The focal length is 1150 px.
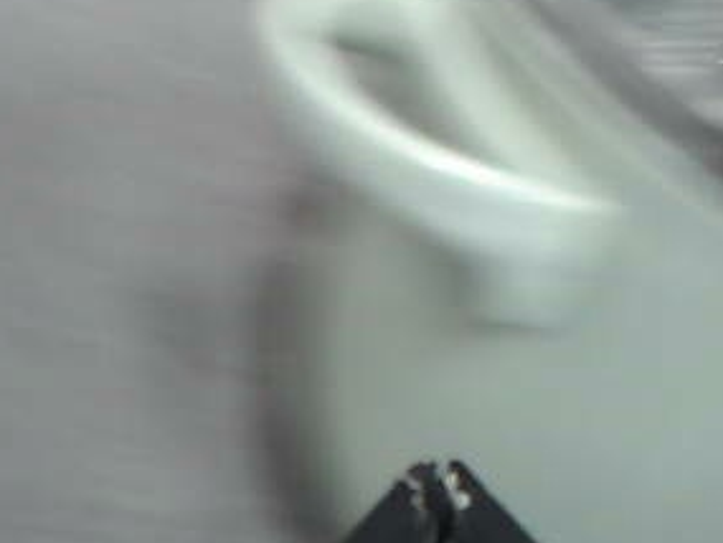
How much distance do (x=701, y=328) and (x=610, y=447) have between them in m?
0.028

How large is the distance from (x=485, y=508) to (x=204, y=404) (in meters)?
0.177

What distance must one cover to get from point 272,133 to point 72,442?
0.517ft

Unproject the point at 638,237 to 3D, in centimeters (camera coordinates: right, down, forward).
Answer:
(4.0, -0.5, 16.6)

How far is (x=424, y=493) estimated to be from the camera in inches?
4.73

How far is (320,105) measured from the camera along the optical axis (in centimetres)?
17.1

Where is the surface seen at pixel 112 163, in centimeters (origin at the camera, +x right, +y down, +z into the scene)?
(-7.5, -3.3, 35.7)

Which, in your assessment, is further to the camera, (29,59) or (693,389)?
(29,59)

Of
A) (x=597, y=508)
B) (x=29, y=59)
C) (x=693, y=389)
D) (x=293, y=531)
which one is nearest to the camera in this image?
(x=693, y=389)

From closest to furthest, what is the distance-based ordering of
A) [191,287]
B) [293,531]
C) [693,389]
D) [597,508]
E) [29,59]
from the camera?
[693,389], [597,508], [293,531], [191,287], [29,59]

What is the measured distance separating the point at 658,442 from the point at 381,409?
68mm

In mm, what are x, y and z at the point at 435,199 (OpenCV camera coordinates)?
(11, -11, 166)

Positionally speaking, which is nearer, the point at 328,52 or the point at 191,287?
the point at 328,52

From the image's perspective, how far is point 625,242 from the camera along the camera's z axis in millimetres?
168

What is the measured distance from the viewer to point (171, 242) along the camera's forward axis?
0.333 meters

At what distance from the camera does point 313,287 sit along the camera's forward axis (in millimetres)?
332

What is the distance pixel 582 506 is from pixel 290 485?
100 mm

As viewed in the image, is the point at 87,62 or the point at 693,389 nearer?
the point at 693,389

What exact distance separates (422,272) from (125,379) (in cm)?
10.7

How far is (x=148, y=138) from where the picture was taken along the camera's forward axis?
1.221 feet

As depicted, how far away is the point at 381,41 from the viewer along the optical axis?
0.693ft

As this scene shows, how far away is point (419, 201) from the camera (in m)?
0.167

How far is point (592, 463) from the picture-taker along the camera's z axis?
0.184 metres
